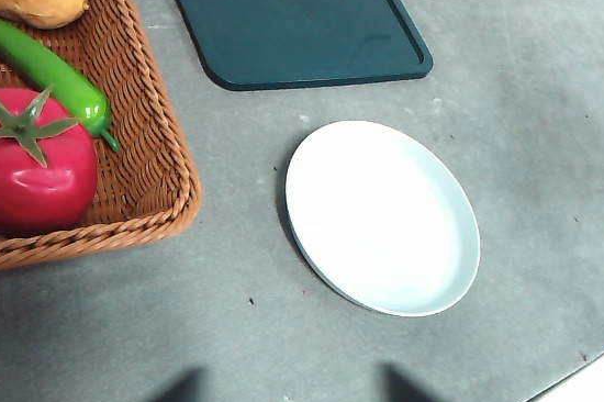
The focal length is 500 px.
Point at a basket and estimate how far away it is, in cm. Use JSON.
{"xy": [147, 197], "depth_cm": 33.0}
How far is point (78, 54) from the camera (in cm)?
38.2
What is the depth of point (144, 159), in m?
0.332
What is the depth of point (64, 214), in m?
0.274
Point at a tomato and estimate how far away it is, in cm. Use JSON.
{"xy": [15, 196], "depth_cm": 25.5}
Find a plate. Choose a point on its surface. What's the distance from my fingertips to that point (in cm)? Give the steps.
Where the fingertips would meet: pixel (297, 377), depth ≈ 12.3 cm
Plate: pixel (384, 224), depth ≈ 43.5 cm
Forward = object depth - fingertip depth = 43.5 - 12.3 = 31.2 cm
Right of the fingertips ≈ 7.8 cm
Down from the fingertips ≈ -5.8 cm
Straight-line distance = sqrt(forward^2 + right^2 + down^2) = sqrt(31.2^2 + 7.8^2 + (-5.8)^2) = 32.7 cm
